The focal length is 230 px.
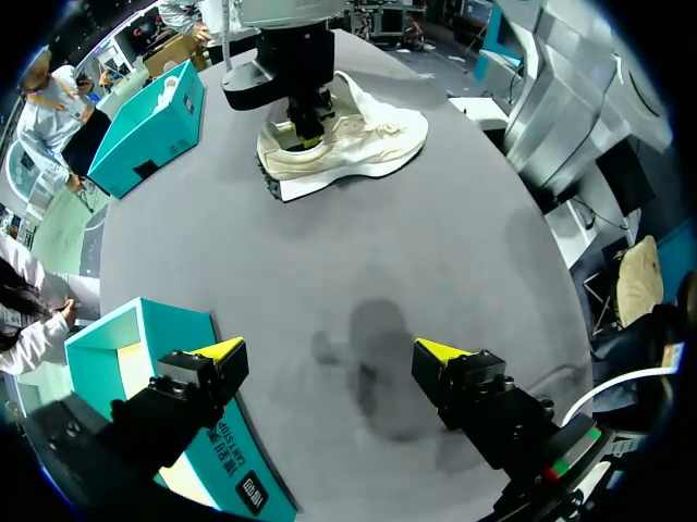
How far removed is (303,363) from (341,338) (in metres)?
0.06

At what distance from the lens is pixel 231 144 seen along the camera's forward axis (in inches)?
15.87

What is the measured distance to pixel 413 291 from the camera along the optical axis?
11.66 inches

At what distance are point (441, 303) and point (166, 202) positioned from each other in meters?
0.54

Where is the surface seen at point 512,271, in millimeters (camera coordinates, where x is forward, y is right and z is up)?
(295, 274, -17)

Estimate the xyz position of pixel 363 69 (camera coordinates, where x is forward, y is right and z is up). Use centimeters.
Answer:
(48.0, 6.2, 53.9)

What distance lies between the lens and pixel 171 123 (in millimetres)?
325

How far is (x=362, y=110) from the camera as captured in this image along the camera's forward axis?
251 millimetres

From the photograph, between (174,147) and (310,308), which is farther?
(174,147)

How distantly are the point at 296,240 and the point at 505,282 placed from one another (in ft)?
1.07

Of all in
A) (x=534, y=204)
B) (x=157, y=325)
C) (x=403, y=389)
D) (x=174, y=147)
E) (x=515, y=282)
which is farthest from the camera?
(x=174, y=147)

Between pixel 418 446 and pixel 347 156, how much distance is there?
0.42m

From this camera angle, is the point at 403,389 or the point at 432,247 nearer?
the point at 403,389

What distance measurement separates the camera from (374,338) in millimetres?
281

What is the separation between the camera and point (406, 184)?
0.35 meters

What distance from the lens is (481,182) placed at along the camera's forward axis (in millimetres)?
345

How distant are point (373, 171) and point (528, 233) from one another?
11.95 inches

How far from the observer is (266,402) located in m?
0.26

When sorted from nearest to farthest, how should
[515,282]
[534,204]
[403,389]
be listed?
[403,389]
[515,282]
[534,204]

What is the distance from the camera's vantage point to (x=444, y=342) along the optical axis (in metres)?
0.27

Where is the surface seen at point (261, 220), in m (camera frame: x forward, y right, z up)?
(0.340, -0.123, 0.063)

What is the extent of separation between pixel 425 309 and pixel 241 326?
0.25 m
